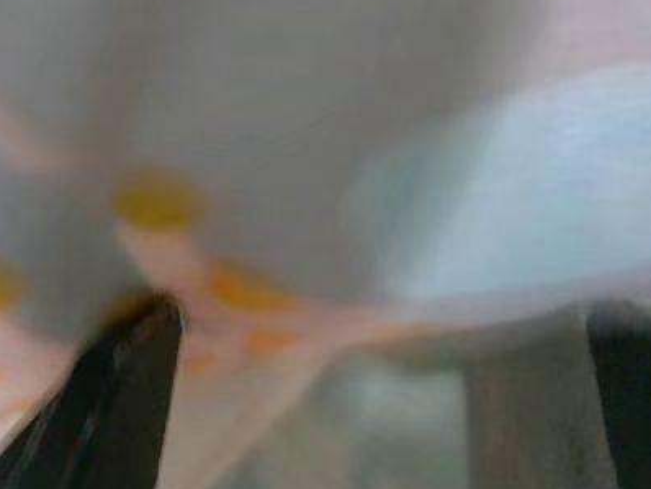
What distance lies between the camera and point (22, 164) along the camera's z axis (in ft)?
0.264

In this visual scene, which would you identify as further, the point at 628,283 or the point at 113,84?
the point at 628,283

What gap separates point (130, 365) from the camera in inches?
3.32

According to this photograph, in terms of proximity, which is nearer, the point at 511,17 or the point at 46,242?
the point at 511,17

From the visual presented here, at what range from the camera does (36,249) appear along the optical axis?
0.092 meters

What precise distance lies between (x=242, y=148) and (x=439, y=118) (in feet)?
0.077

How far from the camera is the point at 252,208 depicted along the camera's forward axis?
0.088 meters

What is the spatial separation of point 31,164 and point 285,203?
31 millimetres

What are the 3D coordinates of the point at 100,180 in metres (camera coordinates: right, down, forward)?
(-0.028, -0.008, 0.084)

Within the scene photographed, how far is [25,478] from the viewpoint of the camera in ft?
0.229

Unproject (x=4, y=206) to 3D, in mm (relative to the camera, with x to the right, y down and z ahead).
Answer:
(-41, -5, 85)

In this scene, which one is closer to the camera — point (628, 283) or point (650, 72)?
point (650, 72)

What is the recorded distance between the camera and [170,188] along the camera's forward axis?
0.279 feet

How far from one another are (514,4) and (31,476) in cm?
7.0

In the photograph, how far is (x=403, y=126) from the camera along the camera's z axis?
0.078m

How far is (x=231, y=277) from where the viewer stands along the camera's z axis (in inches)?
4.02

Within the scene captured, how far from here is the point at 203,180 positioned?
0.084 meters

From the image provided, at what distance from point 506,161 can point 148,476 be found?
6.4cm

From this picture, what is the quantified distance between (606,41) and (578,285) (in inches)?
1.60

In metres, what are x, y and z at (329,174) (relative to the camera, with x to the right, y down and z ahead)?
(0.001, -0.009, 0.083)

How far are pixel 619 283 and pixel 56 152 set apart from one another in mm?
80
